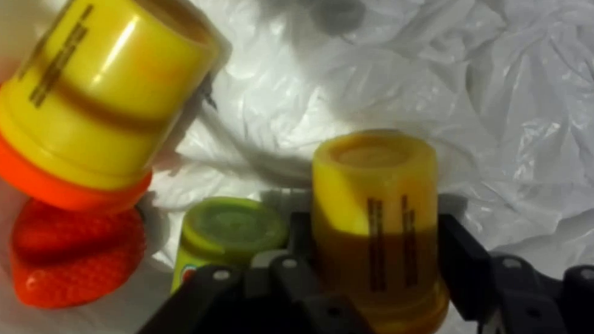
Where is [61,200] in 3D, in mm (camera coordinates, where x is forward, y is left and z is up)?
(119, 63, -9)

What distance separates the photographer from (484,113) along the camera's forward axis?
0.15 meters

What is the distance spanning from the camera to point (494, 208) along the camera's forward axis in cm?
16.9

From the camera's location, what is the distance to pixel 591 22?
5.30 inches

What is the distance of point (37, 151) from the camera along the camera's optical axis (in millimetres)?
113

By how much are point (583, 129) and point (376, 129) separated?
7.0 cm

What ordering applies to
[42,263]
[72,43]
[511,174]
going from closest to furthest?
[72,43] < [42,263] < [511,174]

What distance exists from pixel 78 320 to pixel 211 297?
0.08 meters

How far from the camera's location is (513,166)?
15.9 cm

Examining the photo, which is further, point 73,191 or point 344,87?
point 344,87

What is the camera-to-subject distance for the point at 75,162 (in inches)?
4.57

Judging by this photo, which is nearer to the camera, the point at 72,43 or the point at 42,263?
the point at 72,43

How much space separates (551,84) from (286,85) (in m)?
0.09

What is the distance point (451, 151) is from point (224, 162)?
0.262 feet

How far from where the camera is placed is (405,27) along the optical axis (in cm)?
13.5

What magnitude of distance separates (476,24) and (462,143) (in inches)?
1.55

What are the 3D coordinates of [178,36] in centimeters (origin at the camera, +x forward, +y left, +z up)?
(11.2, 3.0, 3.3)

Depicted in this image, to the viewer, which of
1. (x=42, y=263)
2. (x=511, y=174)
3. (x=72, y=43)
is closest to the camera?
(x=72, y=43)

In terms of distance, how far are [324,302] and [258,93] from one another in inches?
2.84

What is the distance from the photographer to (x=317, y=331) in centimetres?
8.9

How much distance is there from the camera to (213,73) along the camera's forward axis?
0.14m

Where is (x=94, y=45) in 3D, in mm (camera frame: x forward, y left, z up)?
(109, 49, 29)

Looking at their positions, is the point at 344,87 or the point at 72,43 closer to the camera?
the point at 72,43
